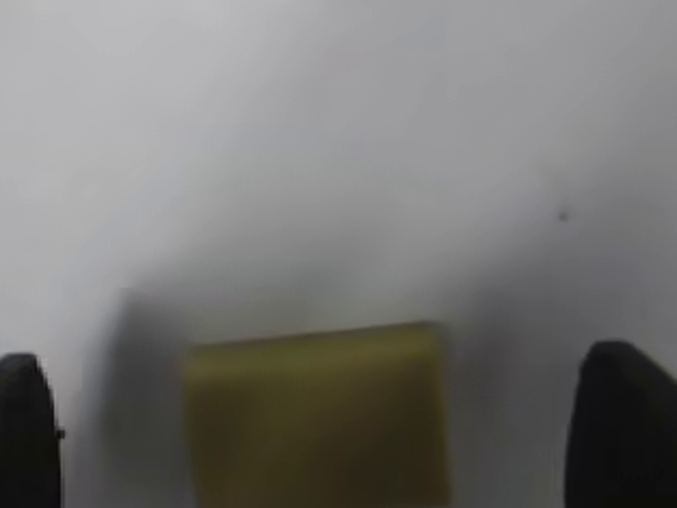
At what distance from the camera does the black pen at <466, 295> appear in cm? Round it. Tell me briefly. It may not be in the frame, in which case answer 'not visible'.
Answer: not visible
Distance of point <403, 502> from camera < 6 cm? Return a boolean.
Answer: False
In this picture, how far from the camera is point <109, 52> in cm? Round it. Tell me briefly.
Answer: Measured from the camera, point <109, 52> is 12 cm away.
